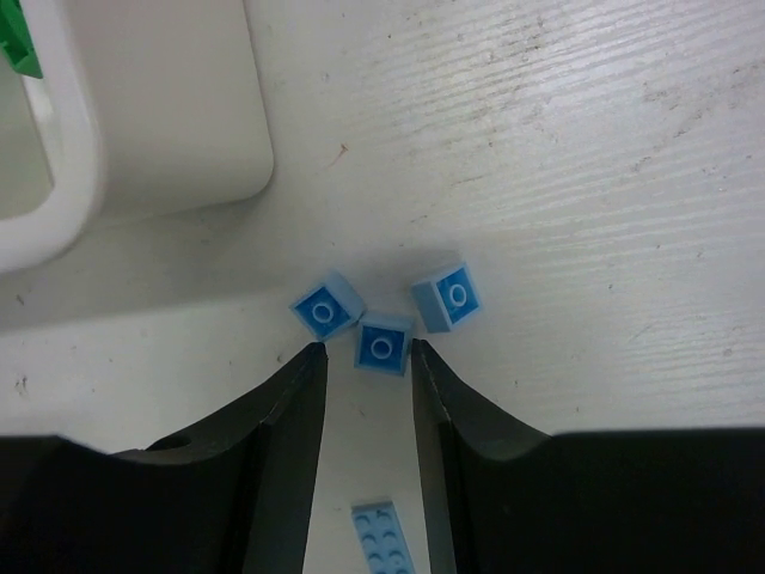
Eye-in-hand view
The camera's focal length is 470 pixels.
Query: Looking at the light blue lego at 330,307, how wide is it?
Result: 2 centimetres
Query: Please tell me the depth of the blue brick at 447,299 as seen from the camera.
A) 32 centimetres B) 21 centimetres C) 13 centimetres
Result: C
